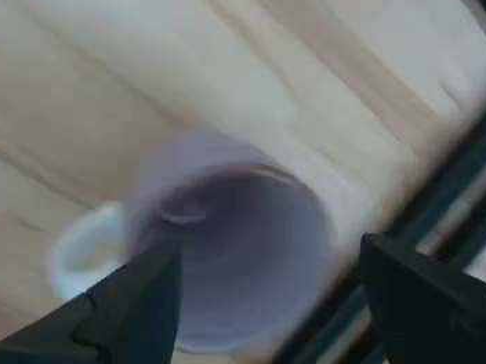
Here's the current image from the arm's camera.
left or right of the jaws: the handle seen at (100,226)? left
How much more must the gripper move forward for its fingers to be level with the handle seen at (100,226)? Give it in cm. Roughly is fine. 14
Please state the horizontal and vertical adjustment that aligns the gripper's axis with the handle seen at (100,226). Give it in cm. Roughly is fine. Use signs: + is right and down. (-9, 7)
